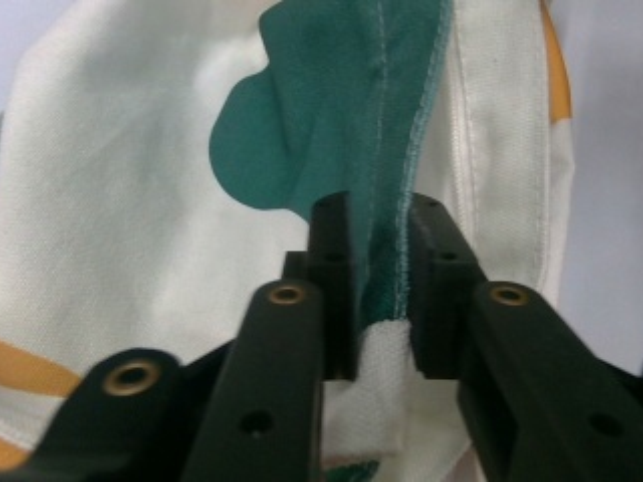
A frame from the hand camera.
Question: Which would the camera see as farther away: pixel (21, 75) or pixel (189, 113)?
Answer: pixel (189, 113)

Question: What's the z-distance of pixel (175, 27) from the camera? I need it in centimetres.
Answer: 19.1 centimeters

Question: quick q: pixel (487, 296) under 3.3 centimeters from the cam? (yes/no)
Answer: no

